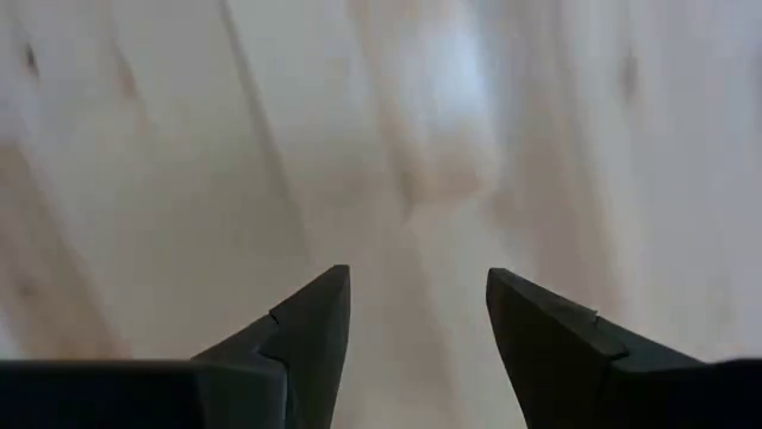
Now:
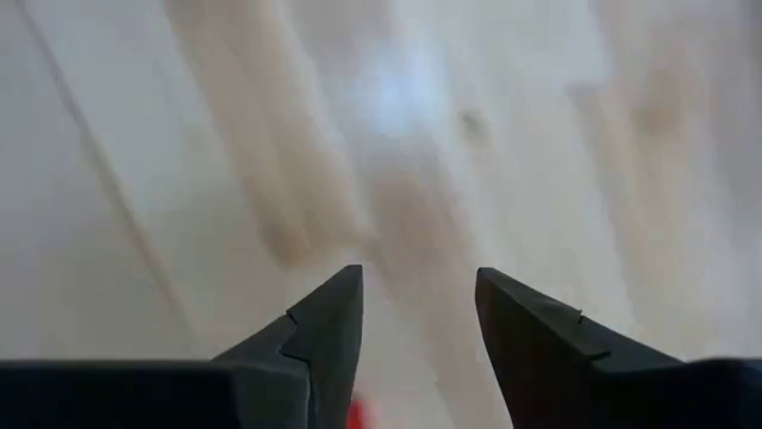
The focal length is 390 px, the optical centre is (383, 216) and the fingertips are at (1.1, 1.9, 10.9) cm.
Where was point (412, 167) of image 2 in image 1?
[554, 116]
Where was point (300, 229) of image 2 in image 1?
[432, 173]
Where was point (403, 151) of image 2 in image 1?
[547, 100]
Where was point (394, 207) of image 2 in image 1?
[531, 156]
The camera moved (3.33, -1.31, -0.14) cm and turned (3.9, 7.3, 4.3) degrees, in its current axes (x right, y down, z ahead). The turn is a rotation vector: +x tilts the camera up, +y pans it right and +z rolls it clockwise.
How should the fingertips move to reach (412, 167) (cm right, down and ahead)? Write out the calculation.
Same point in image 1: (554, 116)
Lens distortion: small
Without the rotation = (554, 116) rotated by (-3.9, -7.3, -4.3) degrees = (489, 138)
Disparity in x = 489 - 412 = 77 px
Pixels from centre = 489 - 383 = 106 px
Depth = (focal length × move right - pixels from centre × move ahead) / disparity = (390 × 3.33 - 106 × (-0.14)) / 77 = (1298.7 - (-14.84)) / 77 = 1313.54 / 77 = 17.1 cm
Right of the camera = (x - centre x) × depth / focal length = (412 - 383) × 17.1 / 390 = 1.3 cm
Down from the camera = (y - centre y) × depth / focal length = (167 - 216) × 17.1 / 390 = -2.1 cm
From the fingertips = (right, down, depth) - fingertips = (1.3, -2.1, 17.1) - (1.1, 1.9, 10.9) = (0.2, -4.0, 6.2) cm
Between the fingers? no
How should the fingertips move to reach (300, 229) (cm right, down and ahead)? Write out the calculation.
Same point in image 1: (432, 173)
Lens distortion: small
Without the rotation = (432, 173) rotated by (-3.9, -7.3, -4.3) degrees = (380, 198)
Disparity in x = 380 - 300 = 80 px
Pixels from centre = 380 - 383 = -3 px
Depth = (focal length × move right - pixels from centre × move ahead) / disparity = (390 × 3.33 - (-3) × (-0.14)) / 80 = (1298.7 - 0.42) / 80 = 1298.28 / 80 = 16.2 cm
Right of the camera = (x - centre x) × depth / focal length = (300 - 383) × 16.2 / 390 = -3.4 cm
Down from the camera = (y - centre y) × depth / focal length = (229 - 216) × 16.2 / 390 = 0.5 cm
From the fingertips = (right, down, depth) - fingertips = (-3.4, 0.5, 16.2) - (1.1, 1.9, 10.9) = (-4.5, -1.4, 5.3) cm
Between the fingers? no
